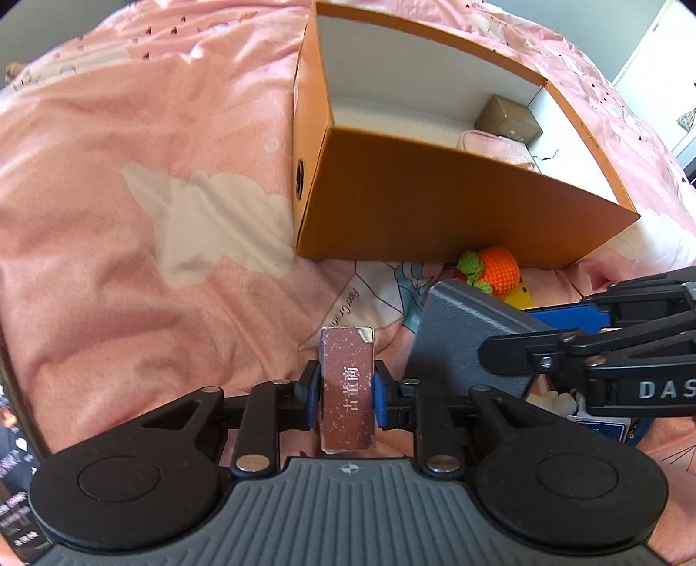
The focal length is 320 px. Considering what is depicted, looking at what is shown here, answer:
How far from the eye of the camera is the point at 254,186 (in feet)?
0.790

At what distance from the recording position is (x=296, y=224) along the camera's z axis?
22.1 centimetres

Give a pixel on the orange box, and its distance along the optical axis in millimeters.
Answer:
[435,218], 198 millimeters

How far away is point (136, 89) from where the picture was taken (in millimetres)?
200

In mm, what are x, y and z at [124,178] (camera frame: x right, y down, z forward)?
(-146, -73, 164)

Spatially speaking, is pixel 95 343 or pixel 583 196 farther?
pixel 583 196

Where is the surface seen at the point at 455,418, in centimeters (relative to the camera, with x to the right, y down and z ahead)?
(3.2, 3.8, 8.9)

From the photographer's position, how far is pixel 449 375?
0.162 metres

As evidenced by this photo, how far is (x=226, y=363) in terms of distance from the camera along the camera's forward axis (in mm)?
173

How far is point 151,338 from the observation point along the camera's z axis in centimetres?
13.7

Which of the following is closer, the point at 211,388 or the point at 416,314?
the point at 211,388

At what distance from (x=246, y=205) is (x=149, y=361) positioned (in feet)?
0.470

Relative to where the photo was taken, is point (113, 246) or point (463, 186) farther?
point (463, 186)

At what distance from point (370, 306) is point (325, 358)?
0.354ft

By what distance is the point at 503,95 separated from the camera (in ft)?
1.041

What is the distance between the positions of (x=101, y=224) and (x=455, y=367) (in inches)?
8.07

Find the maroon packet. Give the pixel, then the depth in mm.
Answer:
[348,392], 131 mm

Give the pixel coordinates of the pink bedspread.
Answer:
(131, 261)

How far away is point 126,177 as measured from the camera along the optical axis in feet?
0.552

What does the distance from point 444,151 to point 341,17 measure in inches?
8.48
